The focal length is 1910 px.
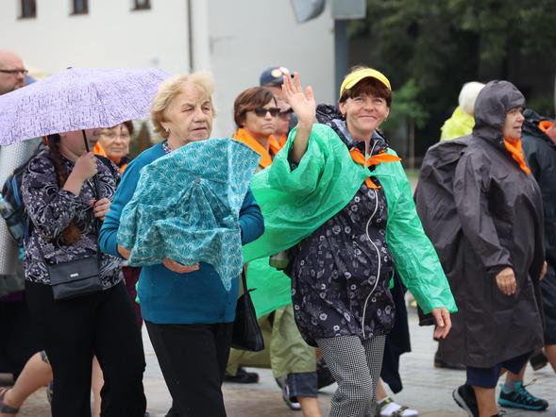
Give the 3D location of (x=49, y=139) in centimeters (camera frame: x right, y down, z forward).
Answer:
(-101, -31, 848)

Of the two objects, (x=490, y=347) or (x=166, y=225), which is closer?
(x=166, y=225)

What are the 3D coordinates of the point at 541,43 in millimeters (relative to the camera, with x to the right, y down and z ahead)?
(7223, -4518, 52359)

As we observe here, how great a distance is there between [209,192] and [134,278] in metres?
4.53

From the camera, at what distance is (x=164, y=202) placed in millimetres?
6896

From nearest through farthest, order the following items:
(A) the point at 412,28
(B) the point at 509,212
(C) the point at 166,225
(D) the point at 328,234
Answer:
(C) the point at 166,225 → (D) the point at 328,234 → (B) the point at 509,212 → (A) the point at 412,28

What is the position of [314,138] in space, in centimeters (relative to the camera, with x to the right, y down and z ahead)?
(15, -29, 787)

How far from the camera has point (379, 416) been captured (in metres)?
11.1

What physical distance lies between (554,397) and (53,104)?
4.96 m

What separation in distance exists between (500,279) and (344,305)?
1.95 metres

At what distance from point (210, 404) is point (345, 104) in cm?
180

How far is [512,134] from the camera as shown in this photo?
33.7 feet

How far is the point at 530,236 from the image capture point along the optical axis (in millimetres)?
10230

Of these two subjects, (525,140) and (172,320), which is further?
(525,140)

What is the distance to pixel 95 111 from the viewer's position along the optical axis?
7940 mm

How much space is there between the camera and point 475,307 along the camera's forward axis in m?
10.3

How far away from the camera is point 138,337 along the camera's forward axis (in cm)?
846

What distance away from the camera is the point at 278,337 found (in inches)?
424

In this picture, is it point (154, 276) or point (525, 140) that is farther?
point (525, 140)

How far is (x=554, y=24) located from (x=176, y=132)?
4418 cm

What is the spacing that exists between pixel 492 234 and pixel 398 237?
1552 millimetres

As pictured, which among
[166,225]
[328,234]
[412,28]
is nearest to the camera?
[166,225]

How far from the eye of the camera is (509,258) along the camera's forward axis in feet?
32.9
